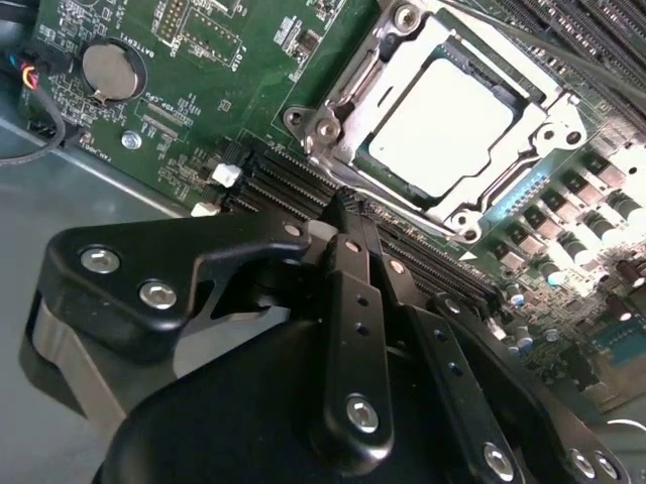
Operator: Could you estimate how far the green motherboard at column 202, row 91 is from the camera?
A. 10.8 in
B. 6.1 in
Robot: B. 6.1 in
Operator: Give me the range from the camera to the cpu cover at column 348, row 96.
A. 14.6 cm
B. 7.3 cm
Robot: A. 14.6 cm
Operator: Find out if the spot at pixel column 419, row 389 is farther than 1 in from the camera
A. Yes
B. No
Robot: A. Yes
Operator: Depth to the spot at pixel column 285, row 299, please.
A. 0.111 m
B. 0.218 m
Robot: A. 0.111 m
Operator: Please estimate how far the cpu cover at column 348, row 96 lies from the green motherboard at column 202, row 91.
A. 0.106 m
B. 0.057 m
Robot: B. 0.057 m
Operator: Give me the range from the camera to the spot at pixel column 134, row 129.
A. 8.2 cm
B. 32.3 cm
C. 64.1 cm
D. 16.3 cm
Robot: D. 16.3 cm
